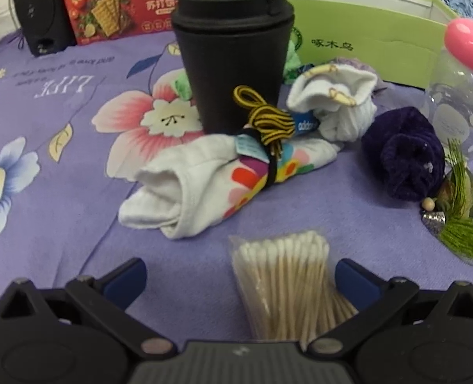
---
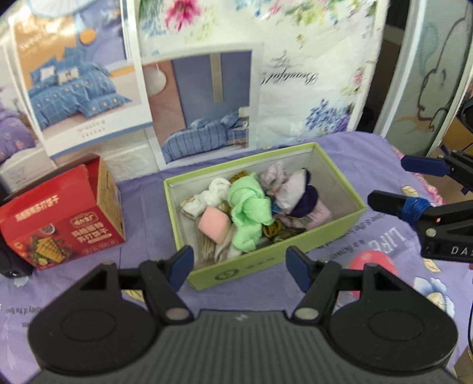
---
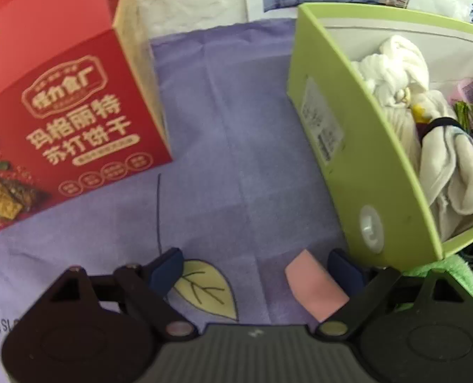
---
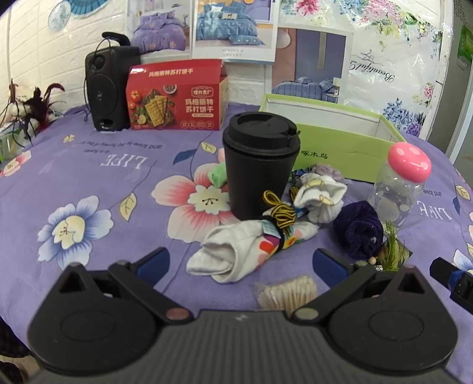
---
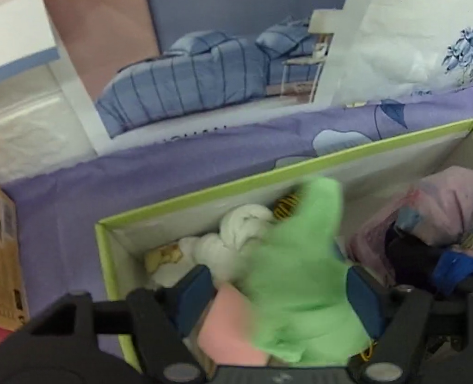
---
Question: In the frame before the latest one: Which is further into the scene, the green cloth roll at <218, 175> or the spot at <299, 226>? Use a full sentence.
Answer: Looking at the green cloth roll at <218, 175> and the spot at <299, 226>, the one further back is the green cloth roll at <218, 175>.

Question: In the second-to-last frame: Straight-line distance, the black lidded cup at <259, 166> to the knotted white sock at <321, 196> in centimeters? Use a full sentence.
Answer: Measured point to point, the black lidded cup at <259, 166> and the knotted white sock at <321, 196> are 7.2 cm apart.

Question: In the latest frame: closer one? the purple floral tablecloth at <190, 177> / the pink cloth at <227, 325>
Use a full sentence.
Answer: Of the purple floral tablecloth at <190, 177> and the pink cloth at <227, 325>, the camera is closer to the pink cloth.

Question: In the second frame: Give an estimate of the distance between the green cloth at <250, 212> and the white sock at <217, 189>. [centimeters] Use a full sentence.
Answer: The actual distance between the green cloth at <250, 212> and the white sock at <217, 189> is close to 7.9 cm.

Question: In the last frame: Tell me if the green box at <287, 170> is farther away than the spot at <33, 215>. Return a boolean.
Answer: false

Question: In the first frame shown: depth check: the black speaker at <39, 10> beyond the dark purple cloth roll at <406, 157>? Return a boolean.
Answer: true

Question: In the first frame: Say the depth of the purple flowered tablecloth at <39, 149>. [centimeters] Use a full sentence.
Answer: The scene depth at the purple flowered tablecloth at <39, 149> is 25.1 cm.

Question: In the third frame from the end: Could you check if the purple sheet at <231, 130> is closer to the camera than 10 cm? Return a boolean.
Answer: false

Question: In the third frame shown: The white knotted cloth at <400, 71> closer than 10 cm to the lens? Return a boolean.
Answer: false

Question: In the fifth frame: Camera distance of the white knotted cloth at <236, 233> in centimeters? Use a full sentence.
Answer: The camera is separated from the white knotted cloth at <236, 233> by 21.0 cm.

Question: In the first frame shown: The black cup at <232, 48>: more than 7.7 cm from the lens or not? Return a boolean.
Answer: true

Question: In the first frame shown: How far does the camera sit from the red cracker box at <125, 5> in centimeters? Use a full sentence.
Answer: The distance from the camera to the red cracker box at <125, 5> is 37.3 cm.

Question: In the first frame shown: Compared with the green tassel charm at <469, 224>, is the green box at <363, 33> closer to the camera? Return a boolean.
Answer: false

